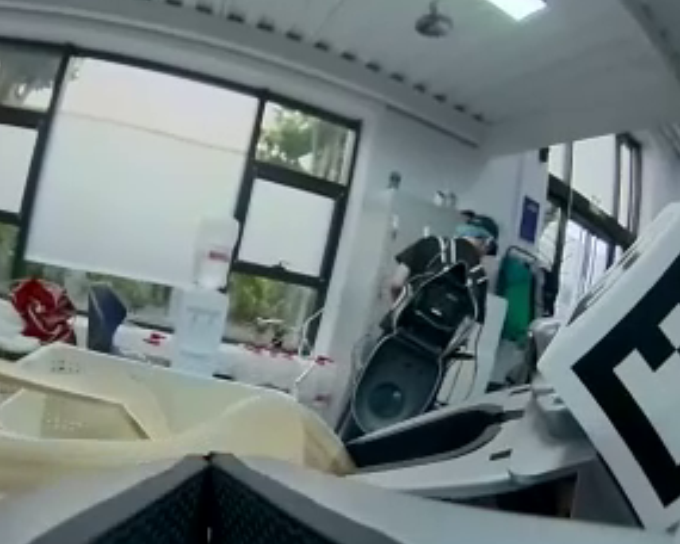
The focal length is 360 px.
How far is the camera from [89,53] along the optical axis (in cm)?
220.6

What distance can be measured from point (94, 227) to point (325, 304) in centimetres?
211.5

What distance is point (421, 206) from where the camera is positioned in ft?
9.470

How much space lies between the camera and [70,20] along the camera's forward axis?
6.228 ft

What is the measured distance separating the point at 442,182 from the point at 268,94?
181.1cm

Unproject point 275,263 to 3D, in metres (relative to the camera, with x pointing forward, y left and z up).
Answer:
(3.142, 0.550, 0.073)

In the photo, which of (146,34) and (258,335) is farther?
(258,335)

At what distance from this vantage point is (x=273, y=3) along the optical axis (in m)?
2.215

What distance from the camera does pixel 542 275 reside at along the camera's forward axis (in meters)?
3.713

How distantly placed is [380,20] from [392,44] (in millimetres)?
287

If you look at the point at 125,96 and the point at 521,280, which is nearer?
the point at 125,96

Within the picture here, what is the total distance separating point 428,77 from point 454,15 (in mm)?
817

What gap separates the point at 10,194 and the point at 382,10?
10.217 feet

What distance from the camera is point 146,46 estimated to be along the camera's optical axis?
226.5 cm

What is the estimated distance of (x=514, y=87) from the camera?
9.469 ft

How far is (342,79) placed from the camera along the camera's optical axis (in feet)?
9.366

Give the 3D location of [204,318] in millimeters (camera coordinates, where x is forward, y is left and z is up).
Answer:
(2233, 869, -311)

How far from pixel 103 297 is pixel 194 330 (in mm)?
709

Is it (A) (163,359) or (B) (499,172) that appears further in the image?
(B) (499,172)

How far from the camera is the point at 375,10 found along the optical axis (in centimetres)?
224.7

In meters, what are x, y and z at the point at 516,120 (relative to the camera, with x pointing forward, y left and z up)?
(3.353, -1.709, 1.373)
